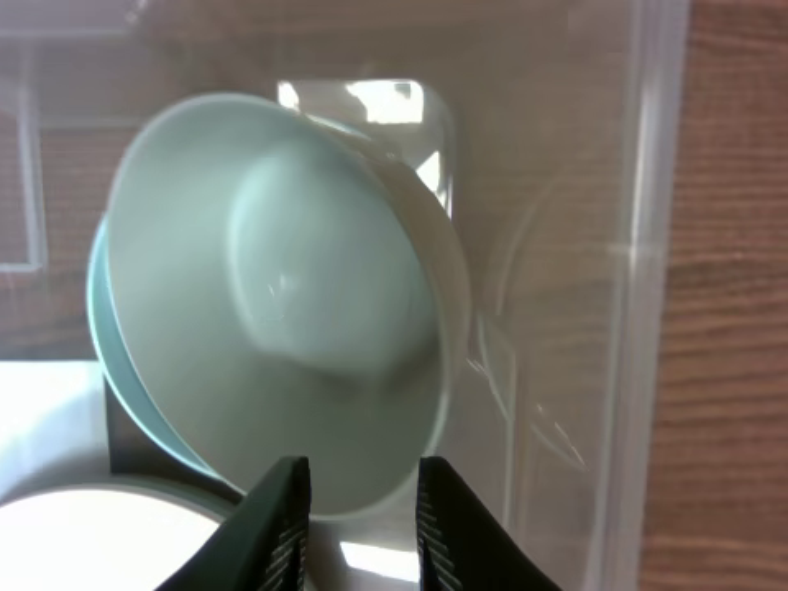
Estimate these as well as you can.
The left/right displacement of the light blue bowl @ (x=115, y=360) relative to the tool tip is 7.7 cm left.
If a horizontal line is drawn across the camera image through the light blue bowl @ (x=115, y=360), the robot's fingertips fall below it.
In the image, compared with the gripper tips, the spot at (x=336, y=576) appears lower.
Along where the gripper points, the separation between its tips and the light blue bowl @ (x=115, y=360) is 7.5 cm.
